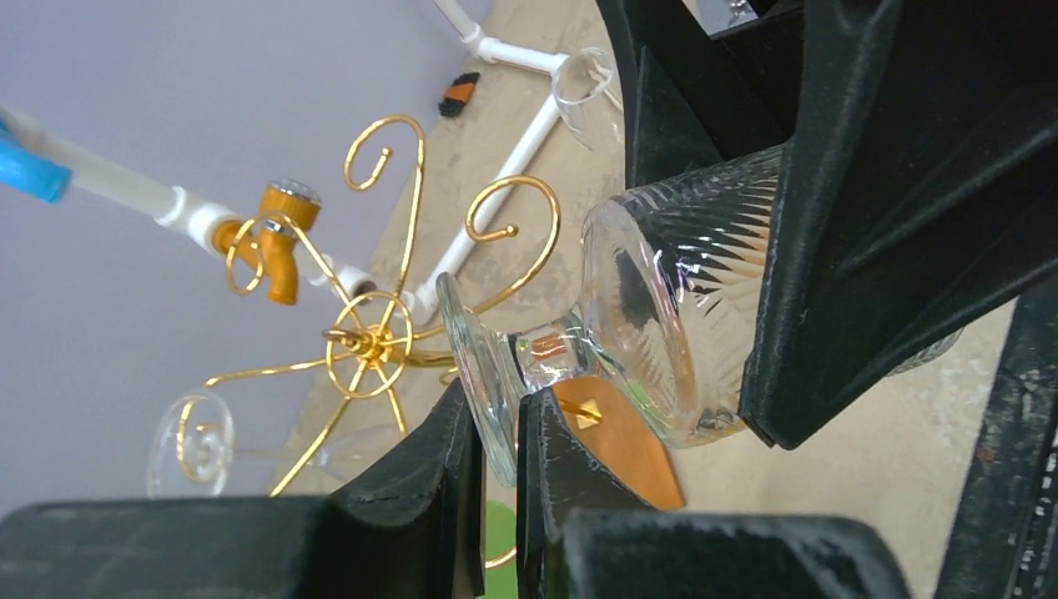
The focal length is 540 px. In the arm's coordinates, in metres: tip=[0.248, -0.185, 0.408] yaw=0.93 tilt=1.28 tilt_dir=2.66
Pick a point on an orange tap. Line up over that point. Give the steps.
Orange tap: pixel (292, 199)
Spot straight below the gripper: (739, 484)
Error right in the image ~ -0.221 m
Error up in the image ~ 0.174 m
Image right, in the arm's axes = (cos(yaw), sin(yaw)) = (cos(0.93), sin(0.93)) = (0.598, 0.802)
Image up, in the arm's axes = (-sin(yaw), cos(yaw)) = (-0.802, 0.598)
Move = error right * image right + error up * image up = -0.221 * (0.598, 0.802) + 0.174 * (-0.802, 0.598) = (-0.272, -0.073) m
New position = tip + move = (0.248, -0.185) + (-0.272, -0.073) = (-0.024, -0.258) m
Distance to move = sqrt((-0.272)**2 + (-0.073)**2) = 0.282 m
Lined up before moving (within 0.02 m)? 0.282 >= 0.02, so no
